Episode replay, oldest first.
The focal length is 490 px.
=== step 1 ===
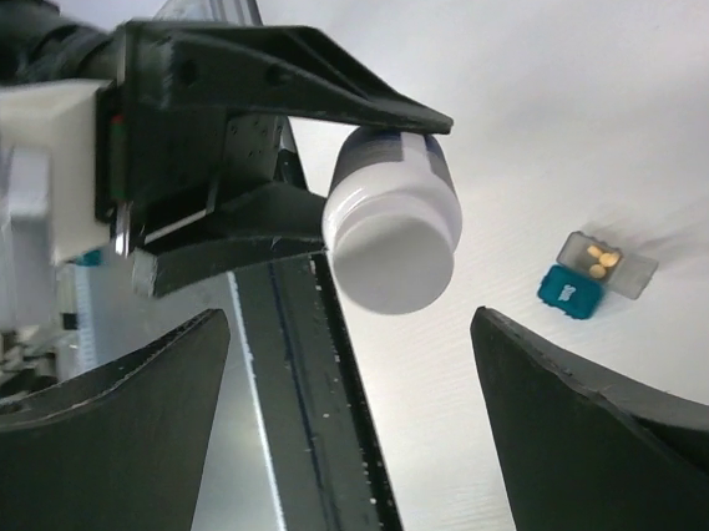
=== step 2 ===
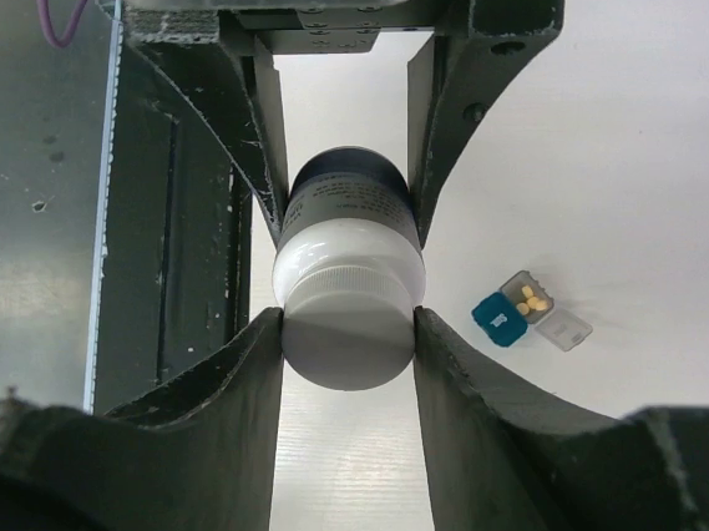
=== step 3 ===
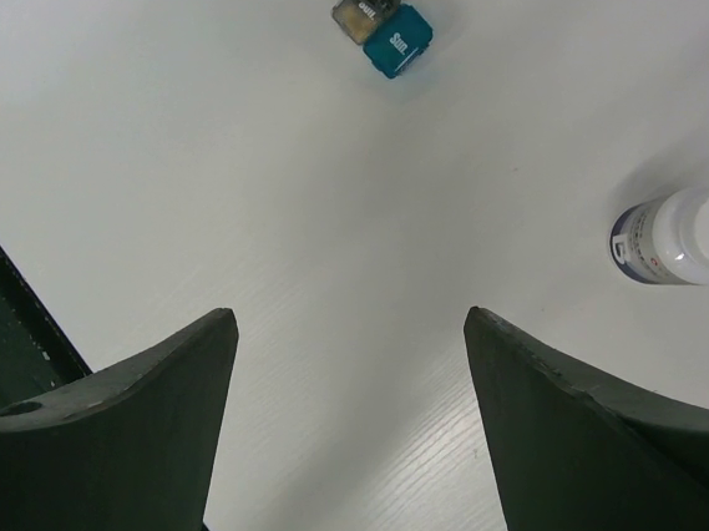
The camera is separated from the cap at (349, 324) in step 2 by 13.7 cm.
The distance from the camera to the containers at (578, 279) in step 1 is 34.8 cm.
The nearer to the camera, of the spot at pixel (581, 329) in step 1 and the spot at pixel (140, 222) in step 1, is the spot at pixel (140, 222) in step 1.
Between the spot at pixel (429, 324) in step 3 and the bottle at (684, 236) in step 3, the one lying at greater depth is the spot at pixel (429, 324) in step 3.
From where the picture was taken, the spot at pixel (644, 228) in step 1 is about 34.6 cm away.
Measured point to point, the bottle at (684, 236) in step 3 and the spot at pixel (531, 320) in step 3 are 10.6 cm apart.
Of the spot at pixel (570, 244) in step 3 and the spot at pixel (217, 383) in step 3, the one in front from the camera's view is the spot at pixel (217, 383) in step 3.
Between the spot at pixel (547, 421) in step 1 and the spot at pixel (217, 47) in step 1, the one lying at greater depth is the spot at pixel (217, 47) in step 1.
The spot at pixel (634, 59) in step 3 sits 30.9 cm from the camera.
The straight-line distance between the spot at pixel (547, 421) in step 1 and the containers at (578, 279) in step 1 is 28.2 cm.
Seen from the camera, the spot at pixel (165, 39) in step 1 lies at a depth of 13.7 cm.
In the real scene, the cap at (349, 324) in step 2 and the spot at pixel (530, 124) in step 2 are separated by 35.5 cm, point to point.
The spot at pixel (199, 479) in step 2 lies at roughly 6.7 cm from the camera.
